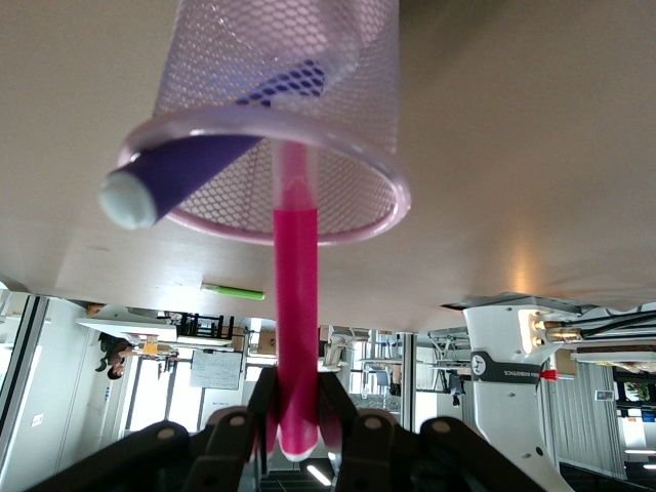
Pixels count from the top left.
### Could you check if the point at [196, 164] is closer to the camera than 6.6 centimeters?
no

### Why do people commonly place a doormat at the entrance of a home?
A doormat allows people to wipe dirt and moisture from their shoes before entering.

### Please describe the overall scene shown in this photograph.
The view appears upside down and shows a dark gripper holding a bright pink marker near a pale mesh cup that contains a purple marker. A green object lies on the plain tabletop beyond the cup. In the background there is a white robot arm, a person and a bright room with large windows.

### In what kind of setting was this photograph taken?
An indoor robotics workspace or laboratory.

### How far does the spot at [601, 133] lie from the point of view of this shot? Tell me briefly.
Close to 23 centimeters.

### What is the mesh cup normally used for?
It is normally used for holding pens, markers and similar stationery.

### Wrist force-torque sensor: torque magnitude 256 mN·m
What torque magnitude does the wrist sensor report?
The wrist sensor reports a torque magnitude of 256 mN·m.

